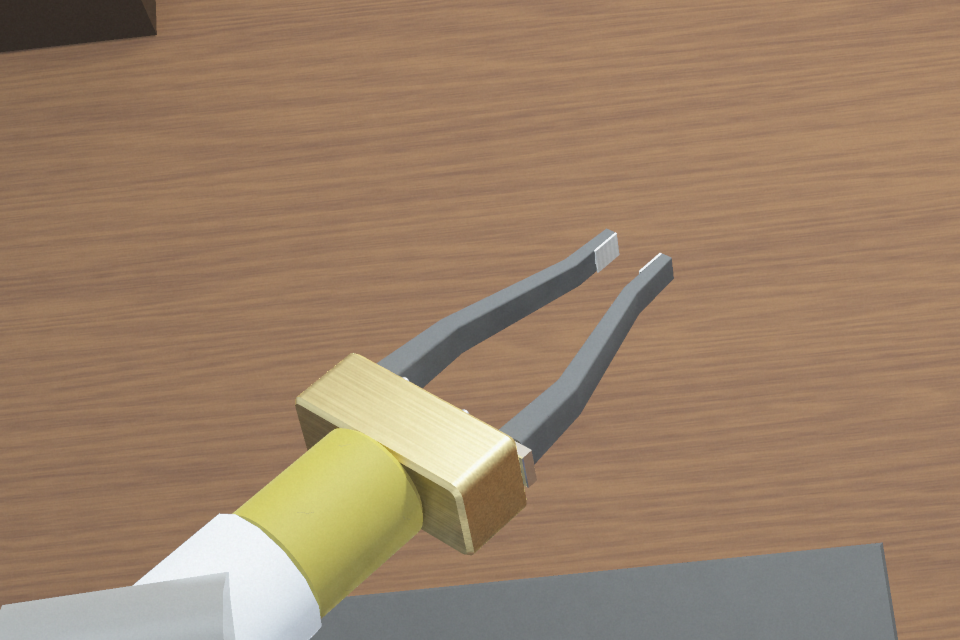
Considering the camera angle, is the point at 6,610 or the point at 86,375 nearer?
the point at 6,610

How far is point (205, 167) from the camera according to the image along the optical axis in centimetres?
213.5

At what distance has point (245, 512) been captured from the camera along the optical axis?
807mm

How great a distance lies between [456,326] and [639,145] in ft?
4.06

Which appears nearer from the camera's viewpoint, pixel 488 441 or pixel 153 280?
pixel 488 441

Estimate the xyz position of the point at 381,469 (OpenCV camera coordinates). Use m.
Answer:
(-0.039, 0.059, 0.819)

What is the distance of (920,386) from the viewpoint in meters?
2.00

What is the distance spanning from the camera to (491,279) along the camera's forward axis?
2070 millimetres

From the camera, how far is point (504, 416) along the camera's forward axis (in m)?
2.02

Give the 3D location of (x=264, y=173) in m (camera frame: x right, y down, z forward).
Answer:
(-0.219, -0.149, 2.128)

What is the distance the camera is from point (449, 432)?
83.1cm

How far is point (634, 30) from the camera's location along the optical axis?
7.074 feet

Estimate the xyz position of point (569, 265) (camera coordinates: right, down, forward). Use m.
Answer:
(0.039, -0.024, 0.919)

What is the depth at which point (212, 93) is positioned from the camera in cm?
216.4

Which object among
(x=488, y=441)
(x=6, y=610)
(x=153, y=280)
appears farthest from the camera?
(x=153, y=280)

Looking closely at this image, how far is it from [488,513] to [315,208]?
1.31 metres

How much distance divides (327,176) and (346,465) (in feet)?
4.35

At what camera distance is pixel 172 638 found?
74.8 centimetres

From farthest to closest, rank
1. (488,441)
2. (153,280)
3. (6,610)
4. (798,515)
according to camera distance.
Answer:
(153,280) > (798,515) > (488,441) > (6,610)

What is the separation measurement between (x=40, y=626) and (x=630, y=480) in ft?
4.16

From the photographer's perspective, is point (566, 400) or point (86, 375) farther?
point (86, 375)

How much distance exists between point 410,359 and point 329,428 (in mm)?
53

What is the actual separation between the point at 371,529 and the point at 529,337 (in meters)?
1.24
